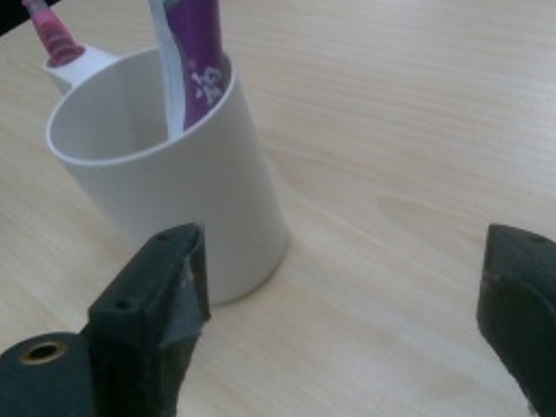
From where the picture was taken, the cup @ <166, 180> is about 16.9 cm away.
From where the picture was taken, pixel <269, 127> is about 31.4 cm away.
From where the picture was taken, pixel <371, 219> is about 24.0 cm away.
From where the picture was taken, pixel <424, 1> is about 37.6 cm away.
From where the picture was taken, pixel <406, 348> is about 19.0 cm away.
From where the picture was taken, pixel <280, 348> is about 20.5 cm away.
